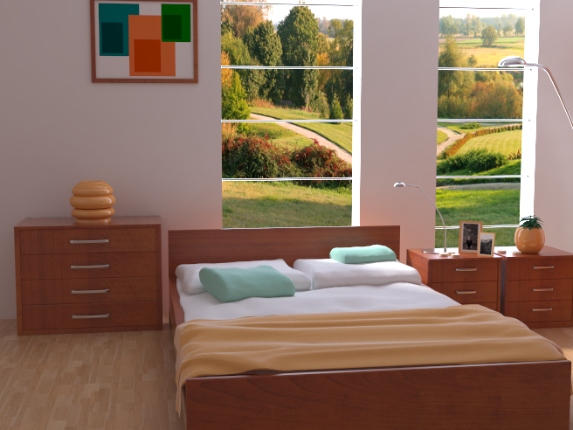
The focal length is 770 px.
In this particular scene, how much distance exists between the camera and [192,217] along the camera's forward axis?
4835 millimetres

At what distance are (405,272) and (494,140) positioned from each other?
3157 mm

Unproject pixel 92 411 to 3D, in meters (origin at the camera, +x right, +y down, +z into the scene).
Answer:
(-0.80, 0.81, 3.18)

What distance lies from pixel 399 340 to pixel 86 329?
2051 millimetres

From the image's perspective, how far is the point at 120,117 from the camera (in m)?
4.69

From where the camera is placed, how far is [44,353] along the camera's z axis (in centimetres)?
399

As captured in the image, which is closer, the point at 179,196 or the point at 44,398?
the point at 44,398

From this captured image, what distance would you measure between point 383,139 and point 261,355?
2.48 m

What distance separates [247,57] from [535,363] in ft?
15.0

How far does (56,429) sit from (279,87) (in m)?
4.50

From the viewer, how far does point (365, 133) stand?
16.3ft

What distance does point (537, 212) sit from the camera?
5.25 metres

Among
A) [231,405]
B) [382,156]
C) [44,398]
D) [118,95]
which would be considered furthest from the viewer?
[382,156]

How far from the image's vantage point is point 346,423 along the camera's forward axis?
2791 mm

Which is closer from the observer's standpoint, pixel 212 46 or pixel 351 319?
pixel 351 319

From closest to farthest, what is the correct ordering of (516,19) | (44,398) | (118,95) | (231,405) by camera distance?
1. (231,405)
2. (44,398)
3. (118,95)
4. (516,19)

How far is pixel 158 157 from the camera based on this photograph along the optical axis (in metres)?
4.76

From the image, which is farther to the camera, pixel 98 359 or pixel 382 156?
pixel 382 156

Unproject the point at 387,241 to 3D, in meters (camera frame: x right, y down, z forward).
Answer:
(0.62, 0.16, 4.82)

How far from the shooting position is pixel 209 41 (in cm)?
474

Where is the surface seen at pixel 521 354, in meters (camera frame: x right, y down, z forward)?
(0.88, 0.52, 2.95)

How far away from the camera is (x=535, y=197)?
5238 mm

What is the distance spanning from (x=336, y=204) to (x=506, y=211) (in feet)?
4.99
